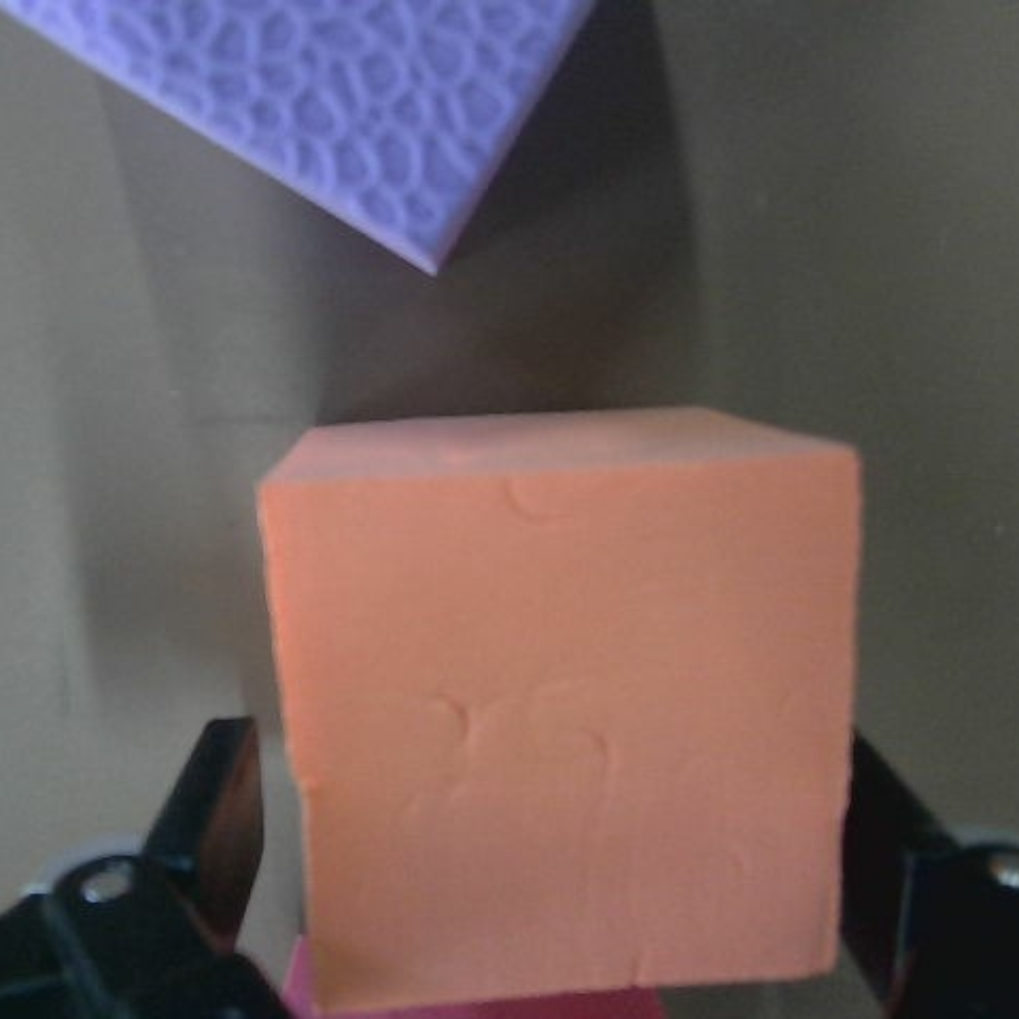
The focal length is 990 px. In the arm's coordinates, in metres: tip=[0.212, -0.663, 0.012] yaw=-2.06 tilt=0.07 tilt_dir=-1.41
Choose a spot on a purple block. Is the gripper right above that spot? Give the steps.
Purple block: at (383, 107)
Spot straight below the gripper: (525, 747)
Offset right in the image ≈ -0.018 m
Offset up in the image ≈ 0.088 m
Image right, in the arm's axes = (cos(yaw), sin(yaw)) = (cos(-2.06), sin(-2.06)) = (-0.470, -0.883)
Image up, in the arm's axes = (-sin(yaw), cos(yaw)) = (0.883, -0.470)
Move = offset right × image right + offset up × image up = -0.018 × (-0.470, -0.883) + 0.088 × (0.883, -0.470) = (0.086, -0.025) m
Goal = tip + move = (0.212, -0.663) + (0.086, -0.025) = (0.298, -0.688) m
Distance to move = √(0.086² + (-0.025)²) = 0.090 m
Lined up (within 0.02 m)? 0.090 ≥ 0.02, so no
